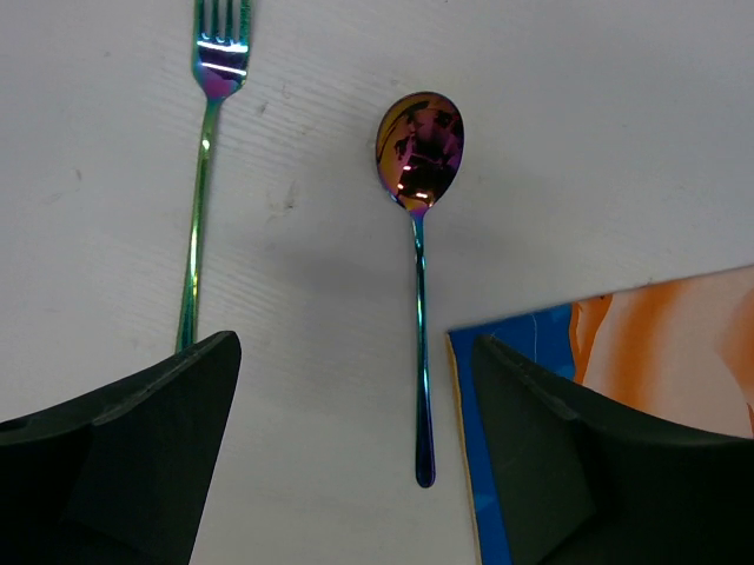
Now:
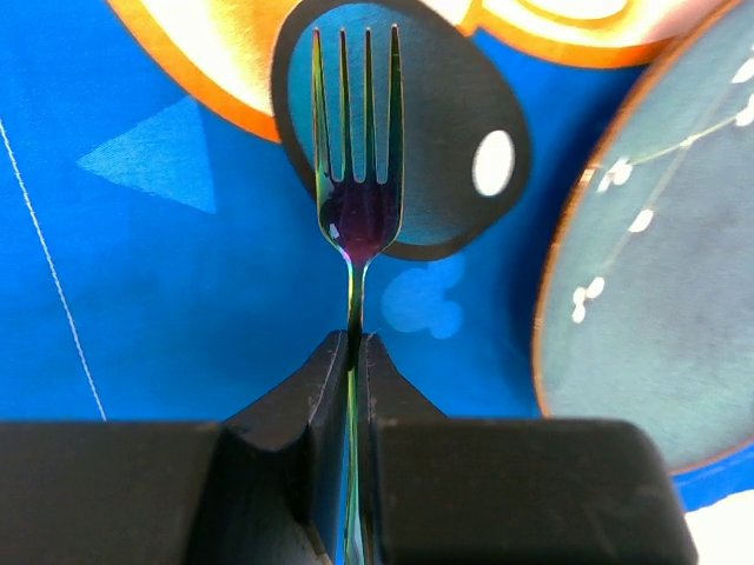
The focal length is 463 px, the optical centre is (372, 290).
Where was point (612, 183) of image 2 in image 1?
out of view
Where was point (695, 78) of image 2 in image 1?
out of view
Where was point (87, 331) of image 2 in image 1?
out of view
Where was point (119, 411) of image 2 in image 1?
out of view
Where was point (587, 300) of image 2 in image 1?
out of view
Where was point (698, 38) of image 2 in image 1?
out of view
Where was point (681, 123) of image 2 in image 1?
out of view
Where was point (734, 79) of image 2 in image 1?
out of view
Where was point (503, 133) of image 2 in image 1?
out of view
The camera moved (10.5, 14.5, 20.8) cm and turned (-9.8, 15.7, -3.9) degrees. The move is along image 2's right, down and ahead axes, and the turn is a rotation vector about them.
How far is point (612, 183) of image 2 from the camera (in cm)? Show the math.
In image 1: out of view, so can't triangulate
Estimated depth ≈ 14.9 cm
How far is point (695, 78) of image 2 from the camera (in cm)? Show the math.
In image 1: out of view, so can't triangulate
Estimated depth ≈ 14.0 cm
